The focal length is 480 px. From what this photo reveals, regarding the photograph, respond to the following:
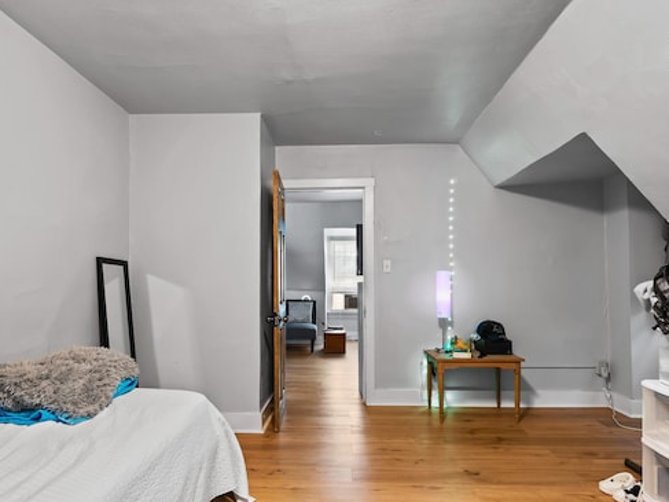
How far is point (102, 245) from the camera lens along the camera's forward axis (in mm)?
3145

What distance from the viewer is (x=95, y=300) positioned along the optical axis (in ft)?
9.86

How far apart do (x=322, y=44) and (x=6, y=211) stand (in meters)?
1.77

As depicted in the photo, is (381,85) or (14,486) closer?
(14,486)

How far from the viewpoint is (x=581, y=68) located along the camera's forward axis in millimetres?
2415

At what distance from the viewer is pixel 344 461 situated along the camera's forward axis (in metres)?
3.01

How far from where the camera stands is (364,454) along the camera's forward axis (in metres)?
3.14

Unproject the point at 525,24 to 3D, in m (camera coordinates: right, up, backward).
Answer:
(0.91, 1.09, -2.40)

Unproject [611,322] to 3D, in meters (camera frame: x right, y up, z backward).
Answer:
(2.45, -0.64, -4.42)

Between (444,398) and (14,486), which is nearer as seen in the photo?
(14,486)

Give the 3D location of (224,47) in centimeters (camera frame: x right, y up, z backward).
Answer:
(-59, 109, -257)

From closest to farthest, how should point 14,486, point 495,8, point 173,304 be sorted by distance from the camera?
point 14,486, point 495,8, point 173,304

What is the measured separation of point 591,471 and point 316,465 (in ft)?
5.38

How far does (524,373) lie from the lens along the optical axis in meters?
4.45

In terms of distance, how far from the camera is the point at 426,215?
15.0 ft

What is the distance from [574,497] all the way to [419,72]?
8.24 ft

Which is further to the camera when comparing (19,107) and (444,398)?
(444,398)

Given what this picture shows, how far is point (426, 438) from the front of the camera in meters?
3.50

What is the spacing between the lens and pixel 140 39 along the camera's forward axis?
2455mm

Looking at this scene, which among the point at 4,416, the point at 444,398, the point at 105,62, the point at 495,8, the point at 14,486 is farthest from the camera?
the point at 444,398

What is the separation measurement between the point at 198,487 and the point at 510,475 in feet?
6.11

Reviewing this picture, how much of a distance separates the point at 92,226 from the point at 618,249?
13.8 feet

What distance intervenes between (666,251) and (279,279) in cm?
291
